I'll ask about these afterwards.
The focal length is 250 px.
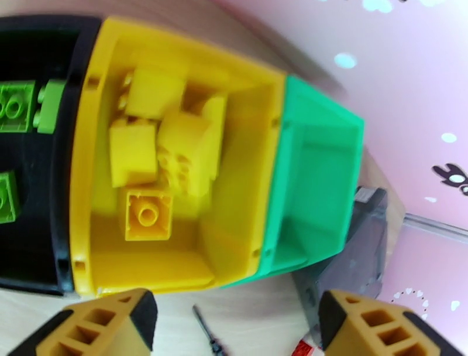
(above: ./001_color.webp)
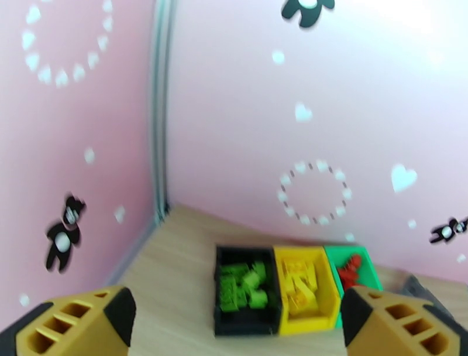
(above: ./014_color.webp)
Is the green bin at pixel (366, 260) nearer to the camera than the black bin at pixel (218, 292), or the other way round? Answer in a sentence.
For the black bin at pixel (218, 292) versus the green bin at pixel (366, 260), closer to the camera is the black bin.

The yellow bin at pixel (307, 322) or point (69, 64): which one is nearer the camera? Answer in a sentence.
The nearer to the camera, of the yellow bin at pixel (307, 322) and point (69, 64), is point (69, 64).

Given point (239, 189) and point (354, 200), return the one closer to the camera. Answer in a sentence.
Of point (239, 189) and point (354, 200), the one in front from the camera's view is point (354, 200).

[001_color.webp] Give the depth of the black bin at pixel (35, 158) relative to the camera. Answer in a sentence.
From the lens, the black bin at pixel (35, 158) is about 13 cm away.

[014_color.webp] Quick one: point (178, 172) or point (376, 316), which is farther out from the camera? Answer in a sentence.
Of point (376, 316) and point (178, 172), the one sitting further away is point (178, 172).

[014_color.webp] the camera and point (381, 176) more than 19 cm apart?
yep

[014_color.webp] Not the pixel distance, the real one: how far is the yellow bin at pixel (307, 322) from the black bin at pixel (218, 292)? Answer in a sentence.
distance from the yellow bin at pixel (307, 322) to the black bin at pixel (218, 292) is roughly 18 cm

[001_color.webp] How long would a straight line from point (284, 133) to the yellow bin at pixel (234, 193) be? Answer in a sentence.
The vector from point (284, 133) to the yellow bin at pixel (234, 193) has a length of 6 cm.

